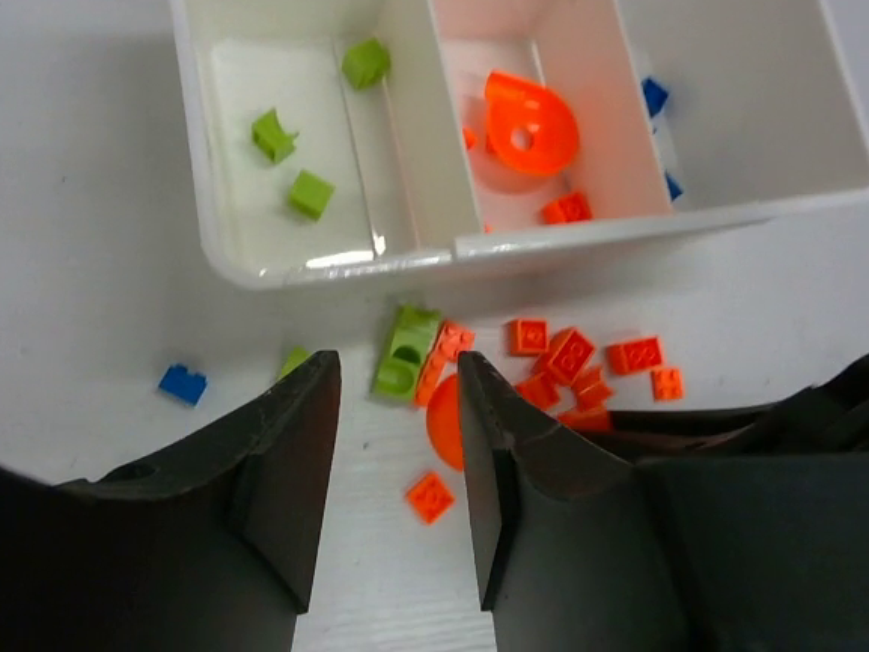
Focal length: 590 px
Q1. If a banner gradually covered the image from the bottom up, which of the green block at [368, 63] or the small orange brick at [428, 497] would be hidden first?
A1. The small orange brick

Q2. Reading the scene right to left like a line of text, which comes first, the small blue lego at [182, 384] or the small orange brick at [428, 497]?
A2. The small orange brick

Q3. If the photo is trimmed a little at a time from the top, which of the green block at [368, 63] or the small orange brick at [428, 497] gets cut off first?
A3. The green block

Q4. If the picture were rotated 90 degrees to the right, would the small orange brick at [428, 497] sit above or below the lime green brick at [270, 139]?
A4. Below

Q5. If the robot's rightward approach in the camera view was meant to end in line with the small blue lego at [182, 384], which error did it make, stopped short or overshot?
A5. Overshot

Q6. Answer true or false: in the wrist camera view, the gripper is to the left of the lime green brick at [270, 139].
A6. False

